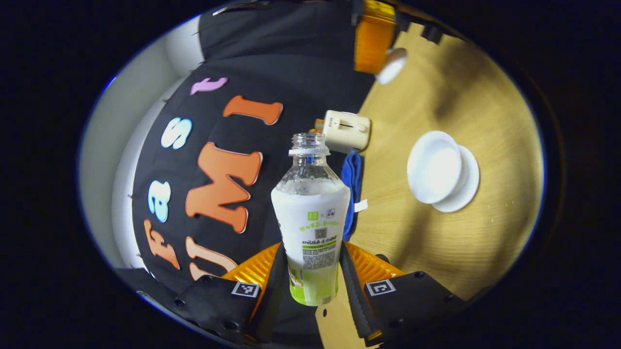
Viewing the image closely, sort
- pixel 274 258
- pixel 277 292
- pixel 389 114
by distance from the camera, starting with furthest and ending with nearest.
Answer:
pixel 389 114
pixel 274 258
pixel 277 292

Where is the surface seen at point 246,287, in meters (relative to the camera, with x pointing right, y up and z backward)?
(-0.036, -0.070, -0.061)

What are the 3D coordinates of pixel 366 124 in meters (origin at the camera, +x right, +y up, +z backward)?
(0.183, 0.199, -0.461)

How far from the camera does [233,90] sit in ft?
2.190

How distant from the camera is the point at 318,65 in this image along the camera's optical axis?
1.752ft

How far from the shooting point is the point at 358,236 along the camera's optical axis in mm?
383

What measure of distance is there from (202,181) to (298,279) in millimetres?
639

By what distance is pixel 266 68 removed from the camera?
2.084ft

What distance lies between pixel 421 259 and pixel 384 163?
276 mm

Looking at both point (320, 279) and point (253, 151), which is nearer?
point (320, 279)

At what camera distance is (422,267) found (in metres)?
0.134

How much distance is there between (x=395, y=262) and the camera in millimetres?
200

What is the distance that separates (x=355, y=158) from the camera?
1.650ft

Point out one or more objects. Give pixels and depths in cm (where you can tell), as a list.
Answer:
- uncapped water bottle (311,213)
- toaster (347,130): 46.3 cm
- open white teacup (433,167)

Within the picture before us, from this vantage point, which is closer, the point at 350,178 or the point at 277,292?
the point at 277,292

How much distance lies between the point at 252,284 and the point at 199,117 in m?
0.879

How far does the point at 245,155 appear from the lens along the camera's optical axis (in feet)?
1.978

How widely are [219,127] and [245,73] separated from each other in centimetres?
44.5
